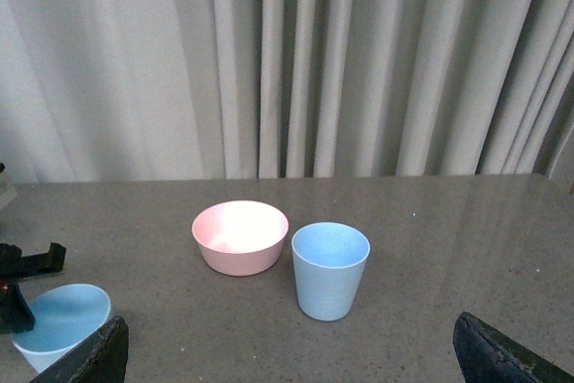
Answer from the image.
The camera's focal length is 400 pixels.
- width of the pink bowl located at (240, 234) in scene (cm): 11
- depth to the pink bowl located at (240, 234) (cm): 55
